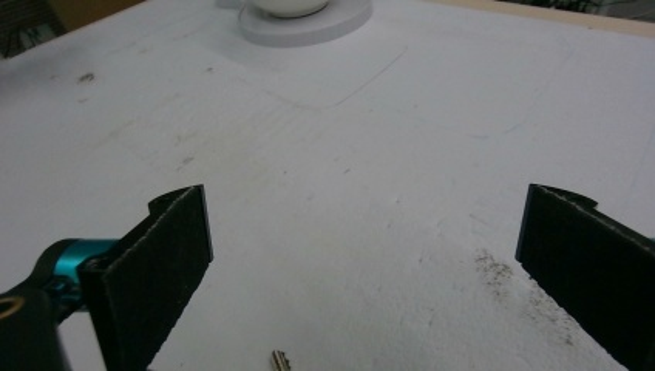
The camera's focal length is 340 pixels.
Which is closest to the camera between the spot at pixel [524, 257] and the mat at [386, 155]? The spot at pixel [524, 257].
What's the distance between the mat at [386, 155] and the spot at pixel [359, 23]? 216 millimetres.
The spot at pixel [84, 214] vs the spot at pixel [320, 275], which is nearer the lens? The spot at pixel [320, 275].
Give the 3D distance separating the spot at pixel [414, 116] and the spot at pixel [84, 214]. 254 millimetres.
In terms of distance from the camera, does the spot at pixel [286, 319] exceed the spot at pixel [359, 23]? Answer yes or no. No.
Given the spot at pixel [505, 326] and the spot at pixel [414, 116], return the one closer to the camera. The spot at pixel [505, 326].
